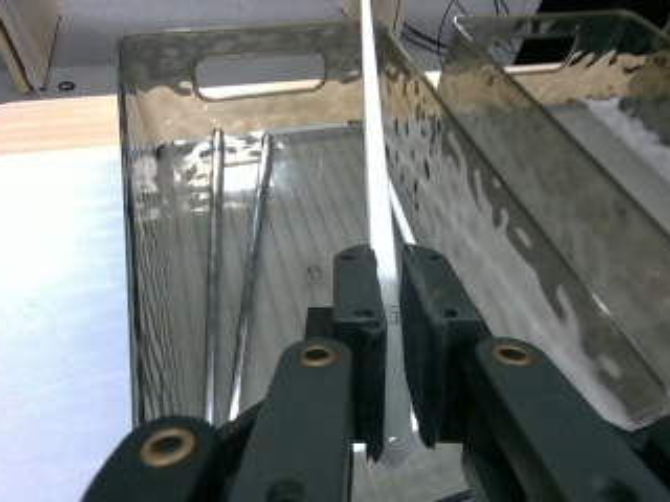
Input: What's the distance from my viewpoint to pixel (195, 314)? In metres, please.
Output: 0.23 metres.
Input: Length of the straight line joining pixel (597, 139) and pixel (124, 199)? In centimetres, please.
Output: 35 centimetres.
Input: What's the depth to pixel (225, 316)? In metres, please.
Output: 0.23 metres.
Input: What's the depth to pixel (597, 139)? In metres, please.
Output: 0.36 metres.
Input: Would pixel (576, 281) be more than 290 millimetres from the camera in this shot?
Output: No.
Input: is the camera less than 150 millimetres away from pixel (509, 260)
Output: No.
